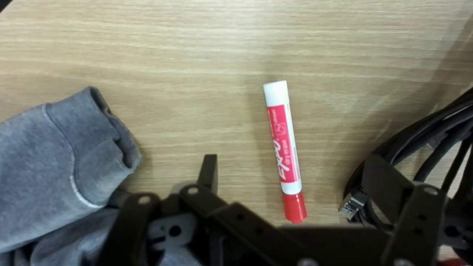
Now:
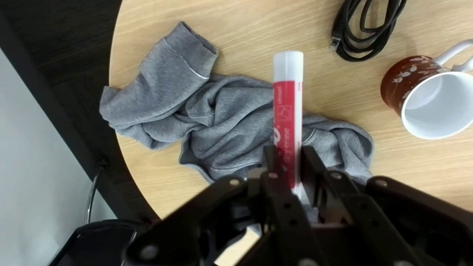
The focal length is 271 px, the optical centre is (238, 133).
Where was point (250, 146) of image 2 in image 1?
out of view
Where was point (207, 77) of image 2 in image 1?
[98, 205]
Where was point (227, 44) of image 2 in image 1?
[163, 149]
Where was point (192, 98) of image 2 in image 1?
[56, 235]
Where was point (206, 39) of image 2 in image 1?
[129, 130]
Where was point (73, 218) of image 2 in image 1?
out of view
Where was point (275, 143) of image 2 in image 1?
moved
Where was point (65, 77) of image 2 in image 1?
out of view
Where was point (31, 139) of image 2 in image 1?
out of view
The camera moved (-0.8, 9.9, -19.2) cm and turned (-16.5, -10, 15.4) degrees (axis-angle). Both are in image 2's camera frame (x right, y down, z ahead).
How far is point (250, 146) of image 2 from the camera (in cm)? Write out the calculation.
In image 1: out of view, so can't triangulate
Depth by eye ≈ 43.9 cm
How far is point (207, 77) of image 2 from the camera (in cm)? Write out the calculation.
In image 1: (98, 205)
Lens distortion: small
Without the rotation = (98, 205) rotated by (16.5, 10, -15.4) degrees = (169, 149)
Disparity in y = 149 - 77 = 72 px
Pixels from centre = 149 - 133 = 16 px
Depth = (focal length · move down - pixels from centre · move ahead) / disparity = (271 · 9.9 - 16 · (-19.2)) / 72 = (2682.9 - (-307.2)) / 72 = 2990.1 / 72 = 41.5 cm
